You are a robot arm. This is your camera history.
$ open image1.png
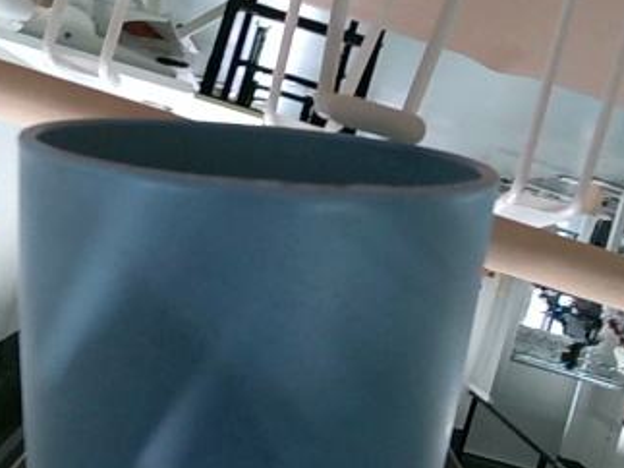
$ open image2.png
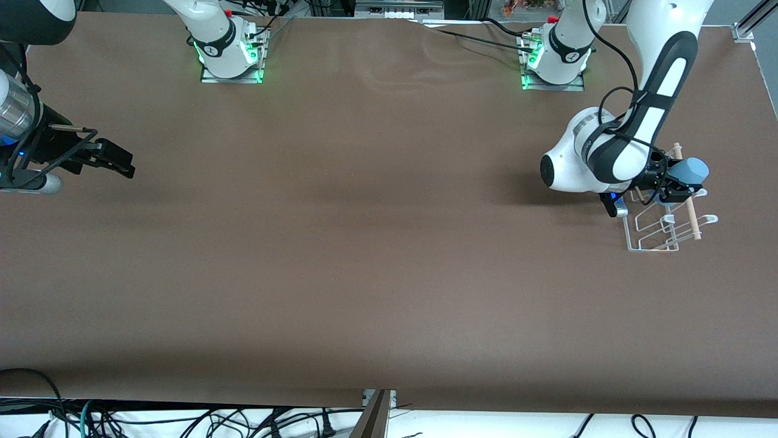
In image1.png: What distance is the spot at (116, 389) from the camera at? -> 4 inches.
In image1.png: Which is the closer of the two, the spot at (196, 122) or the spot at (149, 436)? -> The spot at (149, 436).
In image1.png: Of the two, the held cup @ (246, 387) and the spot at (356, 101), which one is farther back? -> The spot at (356, 101).
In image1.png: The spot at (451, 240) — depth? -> 4 inches.
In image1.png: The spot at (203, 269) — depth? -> 4 inches.
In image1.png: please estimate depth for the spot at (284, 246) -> 4 inches.
